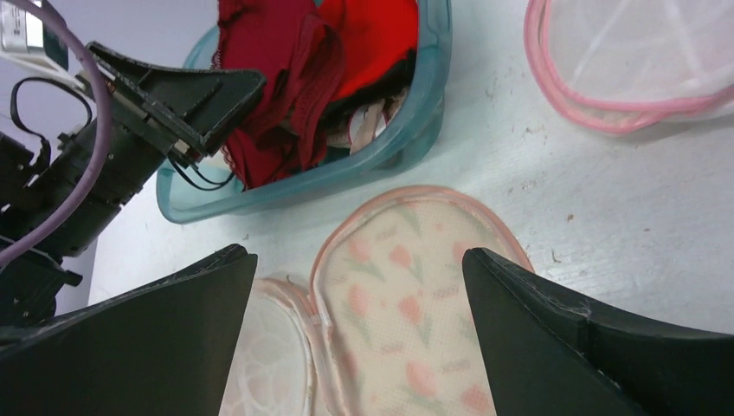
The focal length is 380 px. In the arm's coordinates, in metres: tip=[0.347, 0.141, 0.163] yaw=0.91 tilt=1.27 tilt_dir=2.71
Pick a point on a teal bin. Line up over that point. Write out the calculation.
Teal bin: pixel (306, 188)
Going straight down, the gripper lands at: (489, 289)
Offset right in the picture: about -0.109 m
Offset up in the picture: about 0.078 m
Picture right, in the arm's axes = (cos(yaw), sin(yaw)) = (cos(0.91), sin(0.91)) = (0.614, 0.790)
Picture up, in the arm's axes = (-sin(yaw), cos(yaw)) = (-0.790, 0.614)
Move = offset right * picture right + offset up * picture up = -0.109 * (0.614, 0.790) + 0.078 * (-0.790, 0.614) = (-0.129, -0.038) m
Goal = tip + move = (0.347, 0.141) + (-0.129, -0.038) = (0.218, 0.103) m
Distance to move = sqrt((-0.129)^2 + (-0.038)^2) = 0.134 m
Lined up before moving (within 0.02 m)? 0.134 >= 0.02, so no
